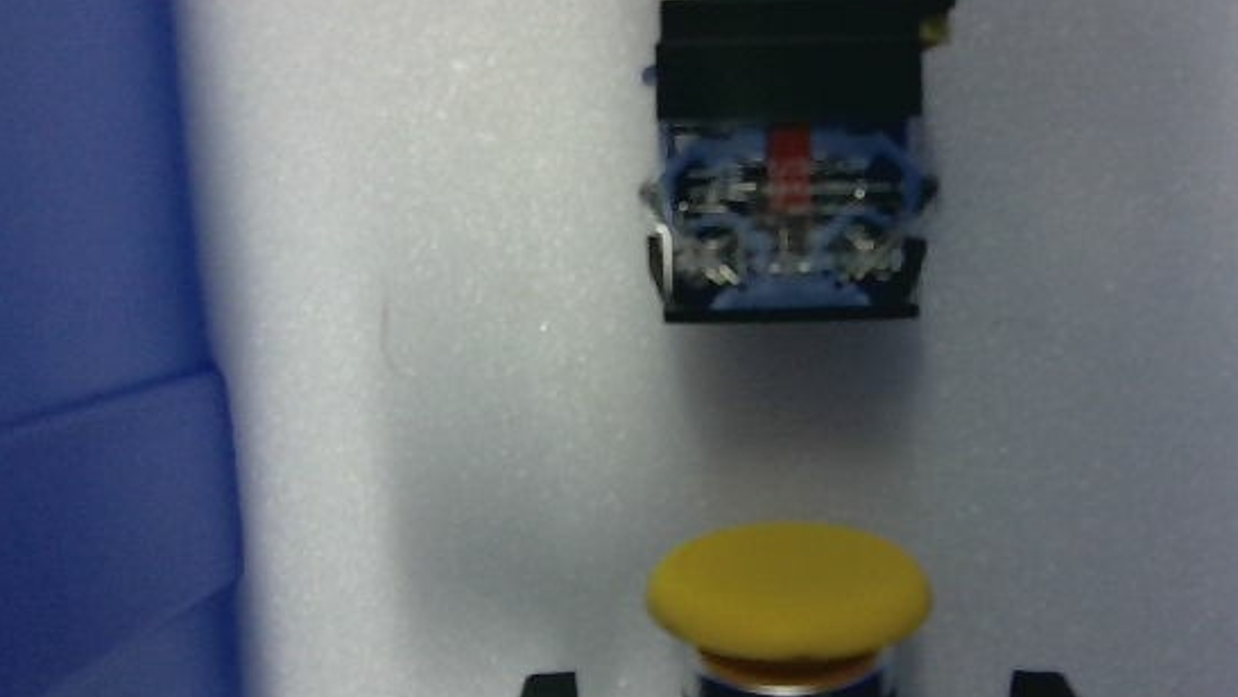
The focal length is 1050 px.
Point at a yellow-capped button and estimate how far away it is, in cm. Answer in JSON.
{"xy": [777, 589], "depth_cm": 13.9}
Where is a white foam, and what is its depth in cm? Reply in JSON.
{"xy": [480, 435], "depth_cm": 16.1}
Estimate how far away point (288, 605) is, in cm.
16.3
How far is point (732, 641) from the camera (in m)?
0.132
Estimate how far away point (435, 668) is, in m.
0.165
